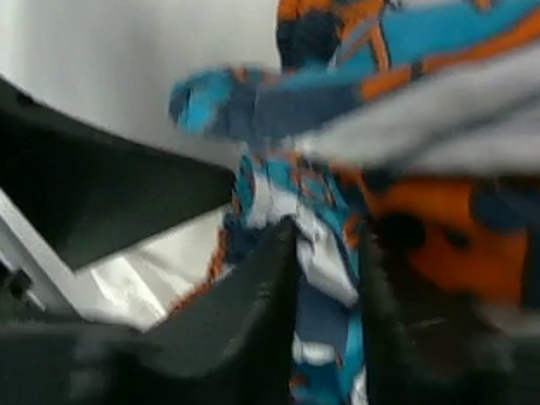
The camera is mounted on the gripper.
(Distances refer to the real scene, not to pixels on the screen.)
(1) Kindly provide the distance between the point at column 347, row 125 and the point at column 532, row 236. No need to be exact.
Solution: 3 cm
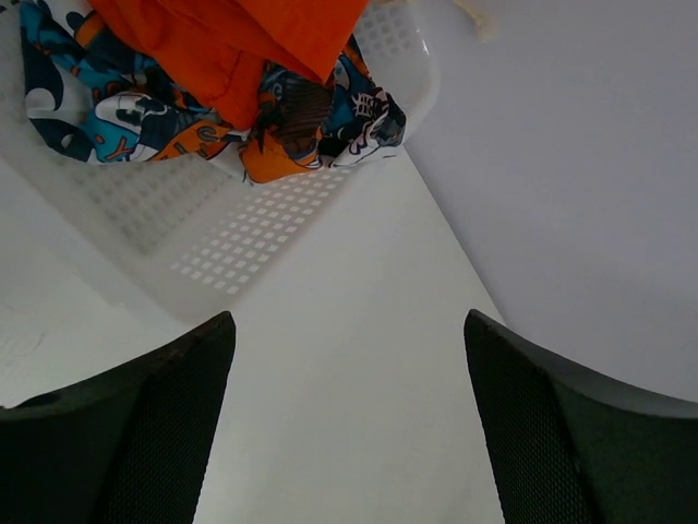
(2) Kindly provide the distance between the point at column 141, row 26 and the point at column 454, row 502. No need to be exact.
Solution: 73 cm
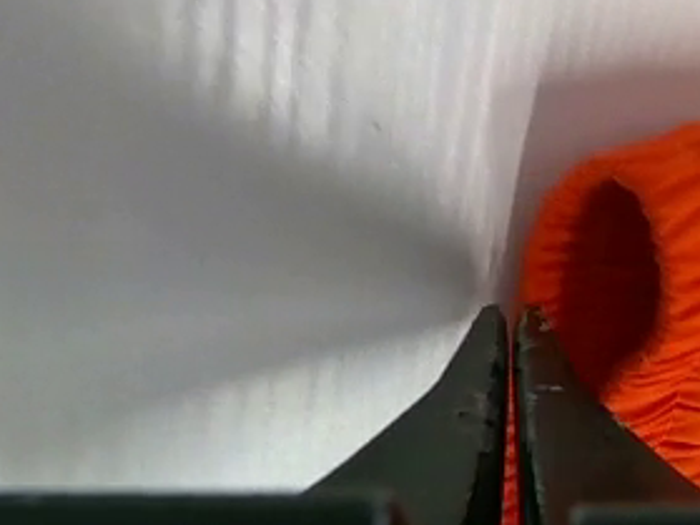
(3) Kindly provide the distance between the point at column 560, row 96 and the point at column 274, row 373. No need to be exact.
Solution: 6 cm
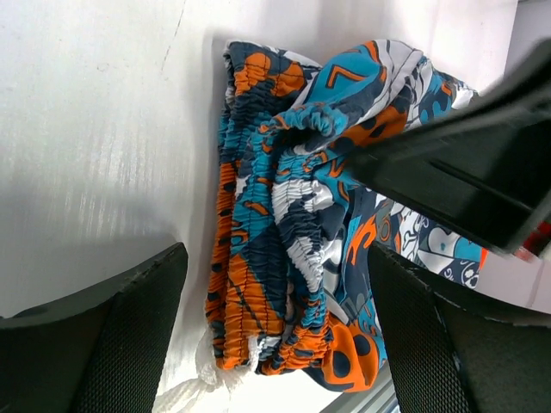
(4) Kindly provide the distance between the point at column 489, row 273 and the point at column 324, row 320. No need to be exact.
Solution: 78 cm
